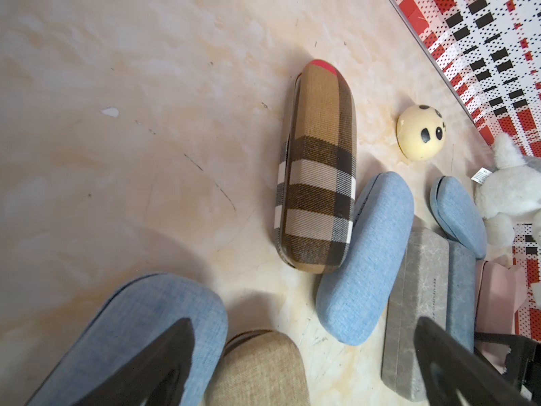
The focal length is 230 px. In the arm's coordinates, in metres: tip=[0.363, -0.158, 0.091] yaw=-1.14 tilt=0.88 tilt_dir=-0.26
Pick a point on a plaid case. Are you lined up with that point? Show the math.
Plaid case: pixel (319, 176)
Going straight down, the gripper lands at: (233, 296)
Gap right in the picture ≈ 0.042 m
Gap up in the picture ≈ 0.077 m
Picture right, in the arm's axes = (cos(yaw), sin(yaw)) = (cos(-1.14), sin(-1.14)) = (0.418, -0.909)
Picture up, in the arm's axes = (-sin(yaw), cos(yaw)) = (0.909, 0.418)
Move = gap right × picture right + gap up × picture up = 0.042 × (0.418, -0.909) + 0.077 × (0.909, 0.418) = (0.088, -0.006) m
Target = tip + move = (0.363, -0.158) + (0.088, -0.006) = (0.451, -0.164) m
Distance to move = √(0.088² + (-0.006)²) = 0.088 m
Lined up (within 0.02 m)? 0.088 ≥ 0.02, so no
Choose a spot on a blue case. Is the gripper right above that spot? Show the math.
Blue case: pixel (133, 305)
Going straight down, the gripper lands at: (233, 296)
Gap right in the picture ≈ -0.057 m
Gap up in the picture ≈ 0.008 m (measured parallel to the ground, though from here the point appears below the landing spot)
Picture right, in the arm's axes = (cos(yaw), sin(yaw)) = (cos(-1.14), sin(-1.14)) = (0.418, -0.909)
Picture up, in the arm's axes = (-sin(yaw), cos(yaw)) = (0.909, 0.418)
Move = gap right × picture right + gap up × picture up = -0.057 × (0.418, -0.909) + 0.008 × (0.909, 0.418) = (-0.017, 0.055) m
Target = tip + move = (0.363, -0.158) + (-0.017, 0.055) = (0.346, -0.103) m
Distance to move = √((-0.017)² + 0.055²) = 0.058 m
Lined up (within 0.02 m)? 0.058 ≥ 0.02, so no
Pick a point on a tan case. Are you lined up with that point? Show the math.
Tan case: pixel (263, 368)
Going straight down, the gripper lands at: (233, 296)
Gap right in the picture ≈ 0.006 m
Gap up in the picture ≈ -0.032 m
Picture right, in the arm's axes = (cos(yaw), sin(yaw)) = (cos(-1.14), sin(-1.14)) = (0.418, -0.909)
Picture up, in the arm's axes = (-sin(yaw), cos(yaw)) = (0.909, 0.418)
Move = gap right × picture right + gap up × picture up = 0.006 × (0.418, -0.909) + (-0.032) × (0.909, 0.418) = (-0.027, -0.019) m
Target = tip + move = (0.363, -0.158) + (-0.027, -0.019) = (0.336, -0.177) m
Distance to move = √((-0.027)² + (-0.019)²) = 0.033 m
Lined up (within 0.02 m)? 0.033 ≥ 0.02, so no
